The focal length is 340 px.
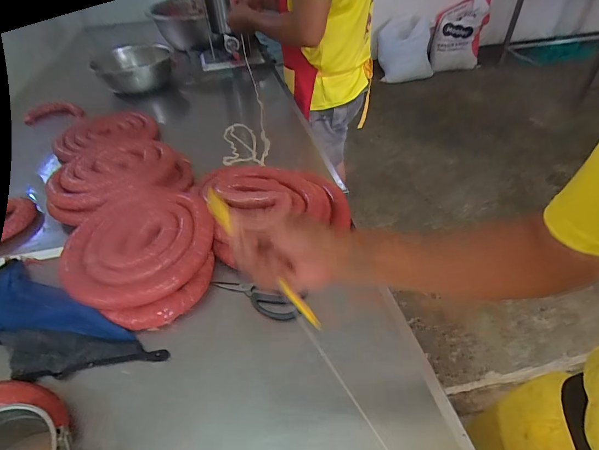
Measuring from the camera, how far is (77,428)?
0.482m

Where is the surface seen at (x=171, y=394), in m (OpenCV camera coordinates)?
(-0.193, 0.257, 0.513)

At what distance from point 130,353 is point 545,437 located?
574 millimetres

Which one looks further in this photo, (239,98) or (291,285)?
(239,98)

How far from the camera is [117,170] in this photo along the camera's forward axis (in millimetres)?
795

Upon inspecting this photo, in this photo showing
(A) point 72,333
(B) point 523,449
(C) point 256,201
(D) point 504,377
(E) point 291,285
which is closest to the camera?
(E) point 291,285

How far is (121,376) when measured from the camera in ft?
1.733

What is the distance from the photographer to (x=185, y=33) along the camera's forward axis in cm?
141.2

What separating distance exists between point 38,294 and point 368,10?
119.4cm

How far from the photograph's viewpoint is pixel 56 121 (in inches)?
46.68

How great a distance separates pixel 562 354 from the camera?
131.7 centimetres

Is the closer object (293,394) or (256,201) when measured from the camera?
(293,394)

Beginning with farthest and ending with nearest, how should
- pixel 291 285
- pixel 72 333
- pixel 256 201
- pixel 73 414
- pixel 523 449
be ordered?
1. pixel 256 201
2. pixel 72 333
3. pixel 73 414
4. pixel 523 449
5. pixel 291 285

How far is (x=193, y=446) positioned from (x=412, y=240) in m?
0.403

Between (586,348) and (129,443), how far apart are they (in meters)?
1.592

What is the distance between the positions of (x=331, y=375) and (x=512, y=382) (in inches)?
44.49

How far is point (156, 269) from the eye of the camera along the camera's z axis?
0.608 m

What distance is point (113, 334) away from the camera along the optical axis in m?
0.565

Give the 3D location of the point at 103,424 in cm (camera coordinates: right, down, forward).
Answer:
(-28.1, 28.6, 48.5)

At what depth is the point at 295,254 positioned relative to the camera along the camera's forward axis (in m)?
0.351

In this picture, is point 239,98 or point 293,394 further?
point 239,98

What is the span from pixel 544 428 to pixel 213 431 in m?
0.417

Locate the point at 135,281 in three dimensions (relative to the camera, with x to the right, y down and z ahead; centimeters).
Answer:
(-29.0, 9.9, 59.6)
